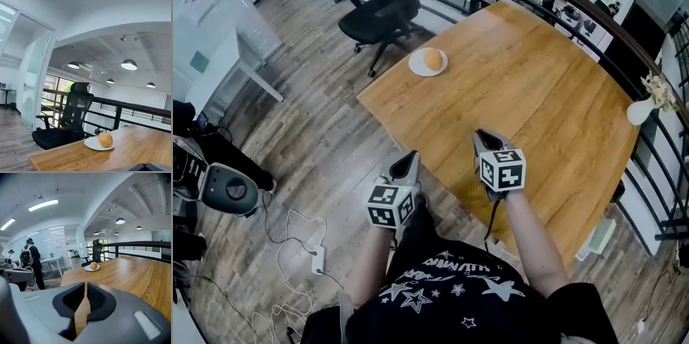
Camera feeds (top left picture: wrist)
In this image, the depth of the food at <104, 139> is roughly 0.44 m.
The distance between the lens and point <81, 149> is 0.43 m.
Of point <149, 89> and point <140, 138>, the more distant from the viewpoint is point <149, 89>.
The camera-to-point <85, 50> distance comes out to 6.14 m.
